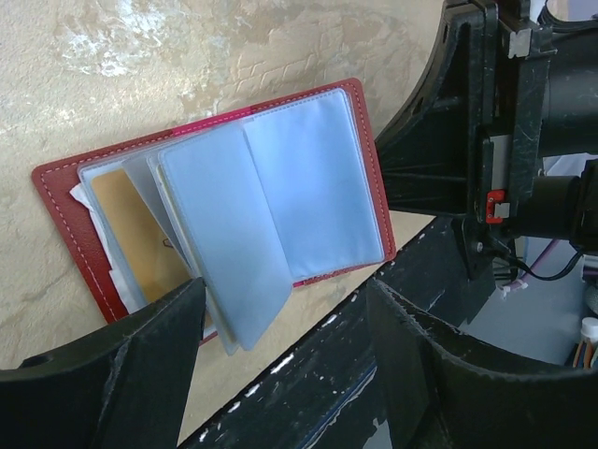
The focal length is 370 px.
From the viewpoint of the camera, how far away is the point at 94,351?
0.254 feet

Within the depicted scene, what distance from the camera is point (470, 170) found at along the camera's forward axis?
17.8cm

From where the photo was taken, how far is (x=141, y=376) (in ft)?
0.290

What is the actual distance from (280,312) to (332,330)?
0.147 feet

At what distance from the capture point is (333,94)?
178 millimetres

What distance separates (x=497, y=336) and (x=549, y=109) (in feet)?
1.074

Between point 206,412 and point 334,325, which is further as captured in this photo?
point 334,325

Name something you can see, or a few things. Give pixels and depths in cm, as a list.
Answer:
- gold-orange card (141, 234): 15.2 cm
- card holder (55, 192): 14.0 cm

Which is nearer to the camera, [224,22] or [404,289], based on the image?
[224,22]

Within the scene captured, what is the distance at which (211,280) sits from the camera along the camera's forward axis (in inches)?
5.81

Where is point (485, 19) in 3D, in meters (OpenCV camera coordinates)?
(0.070, -0.080, 0.139)

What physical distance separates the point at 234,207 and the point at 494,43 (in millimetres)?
125

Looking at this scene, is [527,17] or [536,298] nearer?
[527,17]

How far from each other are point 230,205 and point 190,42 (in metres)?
0.081

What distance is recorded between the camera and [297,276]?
7.98 inches

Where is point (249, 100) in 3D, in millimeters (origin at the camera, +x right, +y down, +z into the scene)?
(-30, -67, 193)

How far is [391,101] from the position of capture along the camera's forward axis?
26.6cm

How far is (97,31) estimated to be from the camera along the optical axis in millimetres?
146
